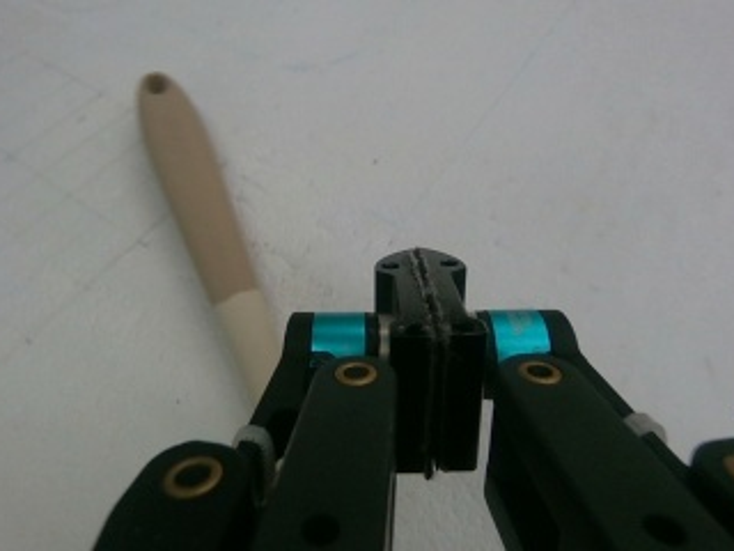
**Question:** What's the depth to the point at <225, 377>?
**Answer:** Around 6.0in

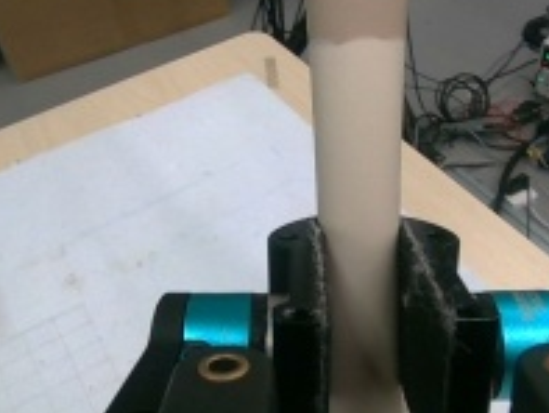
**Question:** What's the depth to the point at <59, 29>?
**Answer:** Around 75.9in

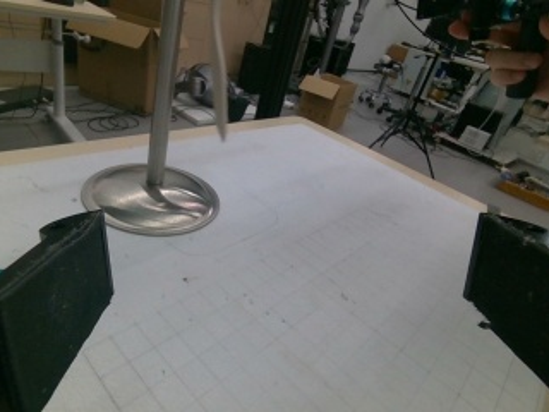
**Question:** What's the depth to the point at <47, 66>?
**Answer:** Around 65.7in

